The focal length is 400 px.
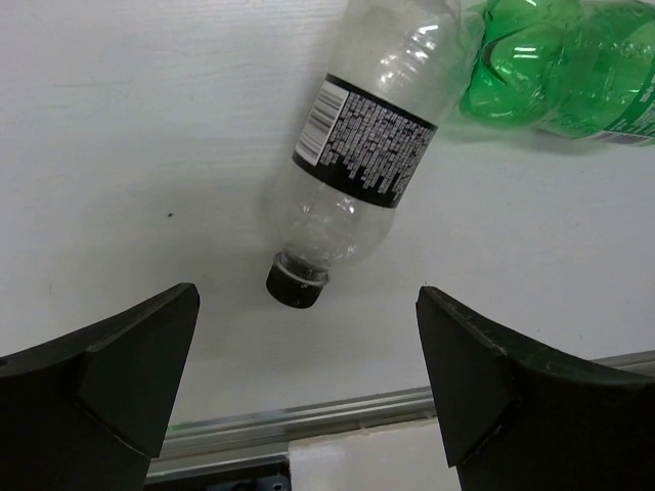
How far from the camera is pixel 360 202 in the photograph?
168 mm

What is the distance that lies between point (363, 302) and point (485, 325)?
0.155m

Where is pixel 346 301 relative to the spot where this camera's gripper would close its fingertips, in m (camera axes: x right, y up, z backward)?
(0.022, -0.016, -0.104)

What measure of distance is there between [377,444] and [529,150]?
0.757ft

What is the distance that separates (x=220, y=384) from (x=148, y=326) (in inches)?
6.71

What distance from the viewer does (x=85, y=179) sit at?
202mm

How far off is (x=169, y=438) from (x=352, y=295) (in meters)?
0.167

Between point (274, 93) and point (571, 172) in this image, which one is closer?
point (274, 93)

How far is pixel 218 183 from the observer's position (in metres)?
0.213

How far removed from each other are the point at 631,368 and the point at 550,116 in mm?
252

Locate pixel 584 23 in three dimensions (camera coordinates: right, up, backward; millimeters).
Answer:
(111, 95, -167)

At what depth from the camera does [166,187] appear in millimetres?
210

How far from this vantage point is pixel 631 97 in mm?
175

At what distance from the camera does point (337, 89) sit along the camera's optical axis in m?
0.158

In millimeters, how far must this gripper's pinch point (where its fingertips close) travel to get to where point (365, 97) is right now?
78

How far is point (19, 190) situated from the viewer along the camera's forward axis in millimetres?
200

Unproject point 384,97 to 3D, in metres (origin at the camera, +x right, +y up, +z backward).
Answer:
(0.024, 0.057, -0.151)

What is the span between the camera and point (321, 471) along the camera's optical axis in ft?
0.993

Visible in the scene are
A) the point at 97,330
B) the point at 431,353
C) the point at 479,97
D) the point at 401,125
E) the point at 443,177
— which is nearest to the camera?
the point at 97,330

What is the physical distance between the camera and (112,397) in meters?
0.091

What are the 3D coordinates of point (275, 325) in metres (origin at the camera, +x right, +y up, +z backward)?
(-0.028, -0.048, -0.253)

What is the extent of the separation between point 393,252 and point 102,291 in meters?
0.171

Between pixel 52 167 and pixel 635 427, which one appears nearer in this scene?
pixel 635 427

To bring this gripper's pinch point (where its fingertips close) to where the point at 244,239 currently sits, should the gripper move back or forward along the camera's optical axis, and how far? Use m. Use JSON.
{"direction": "forward", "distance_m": 0.078}

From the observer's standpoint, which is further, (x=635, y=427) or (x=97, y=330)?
(x=97, y=330)

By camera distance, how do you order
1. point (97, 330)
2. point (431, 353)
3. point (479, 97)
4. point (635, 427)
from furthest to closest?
1. point (479, 97)
2. point (431, 353)
3. point (97, 330)
4. point (635, 427)

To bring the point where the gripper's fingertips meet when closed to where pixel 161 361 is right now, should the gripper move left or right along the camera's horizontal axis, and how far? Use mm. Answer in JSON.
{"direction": "left", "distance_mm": 42}
